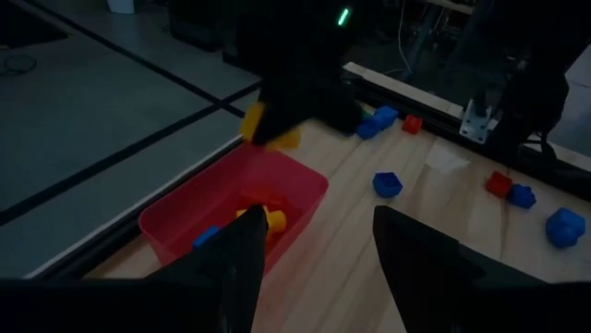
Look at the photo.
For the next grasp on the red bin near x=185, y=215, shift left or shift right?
Left.
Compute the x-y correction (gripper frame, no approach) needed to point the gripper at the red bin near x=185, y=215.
Left: 14.5 cm / down: 11.6 cm.
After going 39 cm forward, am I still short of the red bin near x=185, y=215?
No.
